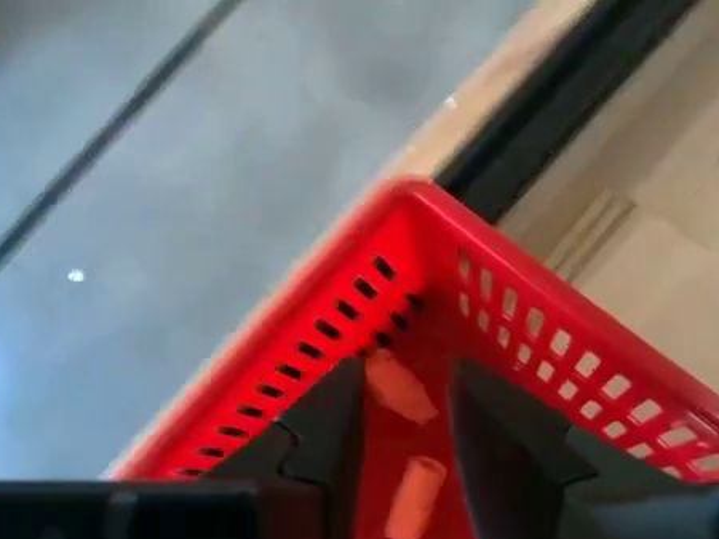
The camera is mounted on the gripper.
Distance from the claw tips to the red bin near (524, 304) is estimated at 28 mm.
